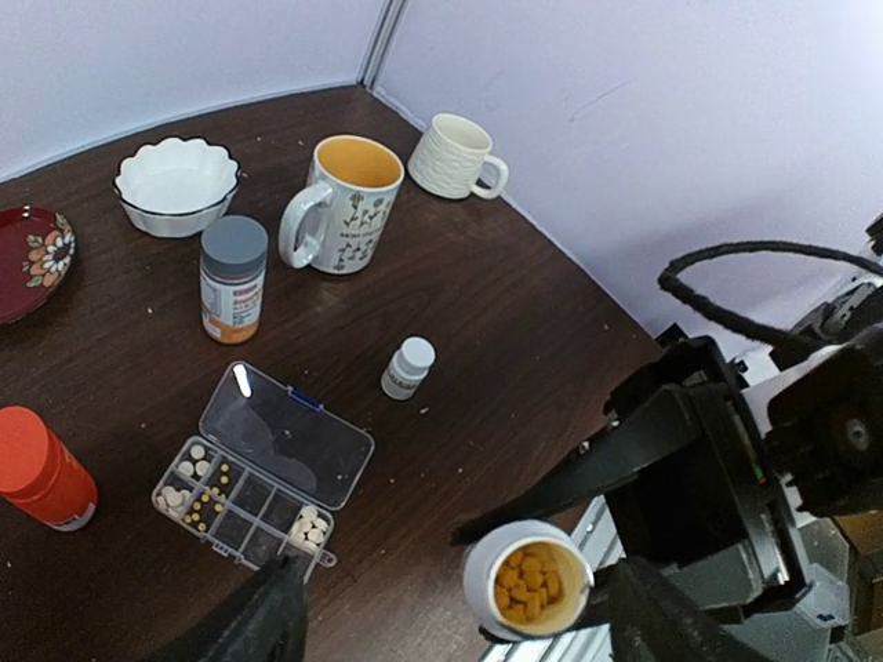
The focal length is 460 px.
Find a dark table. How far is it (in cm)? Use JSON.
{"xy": [524, 317], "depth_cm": 55.2}
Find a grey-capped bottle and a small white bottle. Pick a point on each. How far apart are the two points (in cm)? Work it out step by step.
Grey-capped bottle: at (232, 280), depth ≈ 31.5 cm
Small white bottle: at (409, 370), depth ≈ 38.6 cm
Difference in the image plane ≈ 14.3 cm
Depth difference = 38.6 - 31.5 = 7.1 cm
Total distance = √(difference in the image plane² + depth difference²) = √(14.3² + 7.1²) = 16.0 cm
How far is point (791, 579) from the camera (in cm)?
11.1
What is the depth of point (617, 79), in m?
0.554
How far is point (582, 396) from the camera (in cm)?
51.6
